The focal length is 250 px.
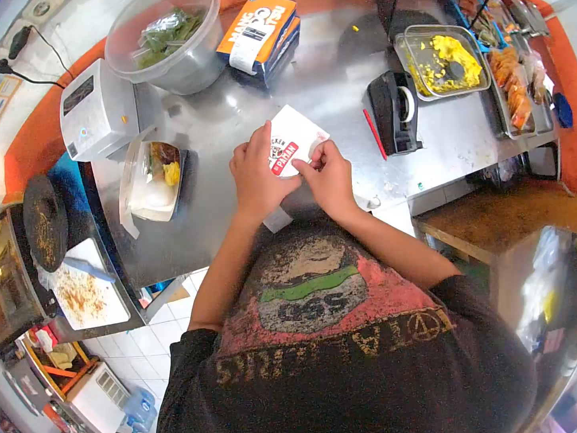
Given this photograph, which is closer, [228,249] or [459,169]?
[228,249]

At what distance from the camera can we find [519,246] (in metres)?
0.652

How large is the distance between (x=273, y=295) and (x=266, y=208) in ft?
0.534

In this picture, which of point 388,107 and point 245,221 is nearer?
point 245,221

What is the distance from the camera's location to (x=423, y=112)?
1.776ft

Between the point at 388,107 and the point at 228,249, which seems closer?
the point at 228,249

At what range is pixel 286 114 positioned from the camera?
1.441ft

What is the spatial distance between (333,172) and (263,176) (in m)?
0.116

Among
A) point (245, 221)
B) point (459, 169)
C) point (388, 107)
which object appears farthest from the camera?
point (459, 169)

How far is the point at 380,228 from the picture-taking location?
1.213ft

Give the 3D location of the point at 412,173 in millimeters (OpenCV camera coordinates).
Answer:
(317, -111, 568)

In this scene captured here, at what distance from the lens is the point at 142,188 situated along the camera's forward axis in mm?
565

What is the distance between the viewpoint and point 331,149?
39.0 centimetres

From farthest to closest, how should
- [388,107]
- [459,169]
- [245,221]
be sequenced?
[459,169] > [388,107] > [245,221]

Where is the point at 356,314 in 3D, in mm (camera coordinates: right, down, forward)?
(65, 96, 221)

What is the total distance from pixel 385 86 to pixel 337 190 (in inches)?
11.41

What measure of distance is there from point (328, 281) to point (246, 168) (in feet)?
0.792

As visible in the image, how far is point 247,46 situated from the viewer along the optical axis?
39.7 centimetres

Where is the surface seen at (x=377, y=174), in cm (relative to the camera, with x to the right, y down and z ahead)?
(22.1, -10.5, 57.7)

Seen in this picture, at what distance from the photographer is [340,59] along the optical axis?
39.55 inches

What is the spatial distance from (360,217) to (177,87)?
50.3 cm

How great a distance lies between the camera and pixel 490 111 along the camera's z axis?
53.7cm

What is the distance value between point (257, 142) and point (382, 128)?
0.311 metres
